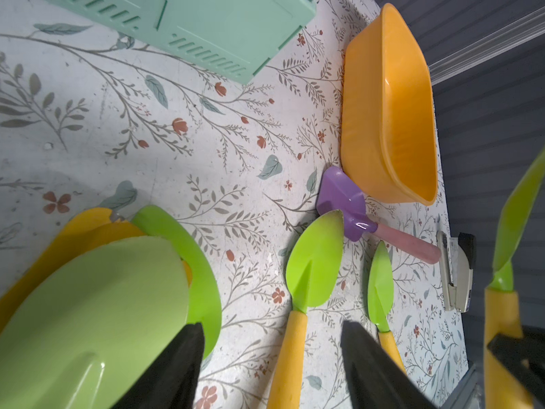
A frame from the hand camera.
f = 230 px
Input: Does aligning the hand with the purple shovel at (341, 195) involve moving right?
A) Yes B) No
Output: A) Yes
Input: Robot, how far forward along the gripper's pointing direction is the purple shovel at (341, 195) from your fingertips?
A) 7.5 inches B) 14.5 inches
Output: A) 7.5 inches
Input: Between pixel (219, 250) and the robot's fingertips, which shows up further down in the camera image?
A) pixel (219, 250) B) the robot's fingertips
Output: B) the robot's fingertips
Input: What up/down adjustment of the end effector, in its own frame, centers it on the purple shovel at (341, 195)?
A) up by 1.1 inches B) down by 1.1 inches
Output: B) down by 1.1 inches
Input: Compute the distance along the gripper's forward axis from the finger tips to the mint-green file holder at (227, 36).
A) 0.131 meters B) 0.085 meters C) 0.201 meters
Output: A) 0.131 meters
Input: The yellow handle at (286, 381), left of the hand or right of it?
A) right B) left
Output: A) right
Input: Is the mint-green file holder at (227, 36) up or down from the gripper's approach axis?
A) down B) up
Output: B) up
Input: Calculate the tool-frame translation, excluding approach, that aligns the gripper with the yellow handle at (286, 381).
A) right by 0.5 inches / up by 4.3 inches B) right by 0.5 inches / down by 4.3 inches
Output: B) right by 0.5 inches / down by 4.3 inches
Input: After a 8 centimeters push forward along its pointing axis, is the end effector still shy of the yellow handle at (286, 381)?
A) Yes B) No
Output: B) No
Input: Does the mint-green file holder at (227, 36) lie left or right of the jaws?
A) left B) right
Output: A) left
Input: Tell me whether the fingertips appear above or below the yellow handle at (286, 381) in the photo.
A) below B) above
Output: B) above
